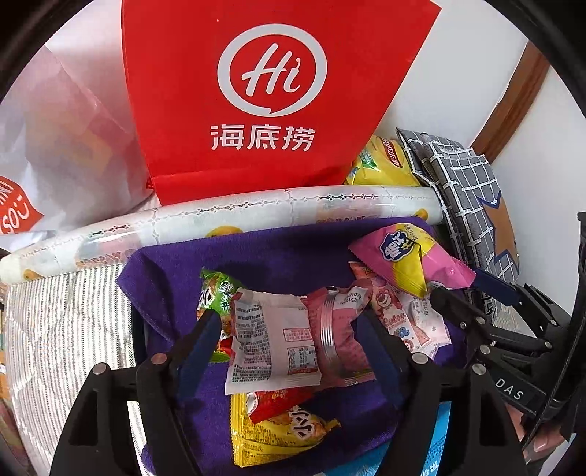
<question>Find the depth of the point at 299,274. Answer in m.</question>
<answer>0.217 metres</answer>
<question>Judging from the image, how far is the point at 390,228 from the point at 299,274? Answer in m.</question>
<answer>0.104 metres</answer>
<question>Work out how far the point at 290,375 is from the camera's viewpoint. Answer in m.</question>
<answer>0.133 metres</answer>
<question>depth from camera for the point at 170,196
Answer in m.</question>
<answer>0.211 metres</answer>
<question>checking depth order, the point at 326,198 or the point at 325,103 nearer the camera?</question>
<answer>The point at 325,103</answer>
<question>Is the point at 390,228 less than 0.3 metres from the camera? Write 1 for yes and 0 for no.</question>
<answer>1</answer>
